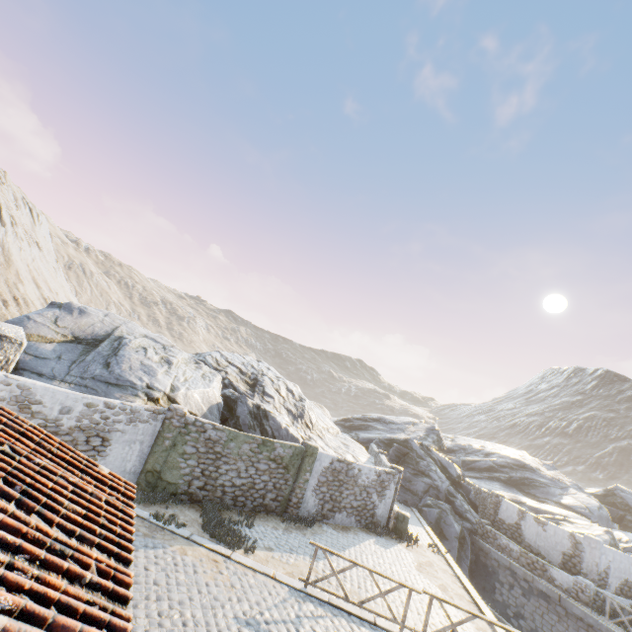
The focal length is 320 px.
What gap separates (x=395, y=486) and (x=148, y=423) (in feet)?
42.7

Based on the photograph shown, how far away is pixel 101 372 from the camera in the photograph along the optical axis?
12578 millimetres

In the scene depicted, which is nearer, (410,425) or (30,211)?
(410,425)

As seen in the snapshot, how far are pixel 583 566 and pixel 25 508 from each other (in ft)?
83.3

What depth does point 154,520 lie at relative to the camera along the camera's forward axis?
10078 millimetres

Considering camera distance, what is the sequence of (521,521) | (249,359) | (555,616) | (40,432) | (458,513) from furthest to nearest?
1. (249,359)
2. (458,513)
3. (521,521)
4. (555,616)
5. (40,432)

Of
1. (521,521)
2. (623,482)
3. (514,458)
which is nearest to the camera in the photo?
(521,521)

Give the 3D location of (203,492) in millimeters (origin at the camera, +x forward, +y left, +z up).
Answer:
(12492, 4431, -6968)

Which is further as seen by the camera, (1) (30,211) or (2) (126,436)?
(1) (30,211)

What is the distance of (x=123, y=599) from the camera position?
2.90 metres

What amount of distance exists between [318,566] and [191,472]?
5747 mm

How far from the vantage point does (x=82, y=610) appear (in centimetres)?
247

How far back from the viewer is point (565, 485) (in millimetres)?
31781

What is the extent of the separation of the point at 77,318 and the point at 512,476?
38.1 m

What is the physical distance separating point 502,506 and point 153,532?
914 inches

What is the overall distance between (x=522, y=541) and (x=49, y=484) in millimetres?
26593

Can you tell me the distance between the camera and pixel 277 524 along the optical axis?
13047 mm

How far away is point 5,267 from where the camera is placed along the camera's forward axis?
28328 millimetres

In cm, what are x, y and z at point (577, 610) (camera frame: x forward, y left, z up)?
(1586, -1311, -1479)

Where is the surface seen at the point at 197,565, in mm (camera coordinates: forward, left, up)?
(8781, 3307, -6929)

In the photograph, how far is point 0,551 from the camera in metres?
2.50

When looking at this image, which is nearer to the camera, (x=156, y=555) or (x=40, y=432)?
(x=40, y=432)

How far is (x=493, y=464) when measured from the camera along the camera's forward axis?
3212 cm
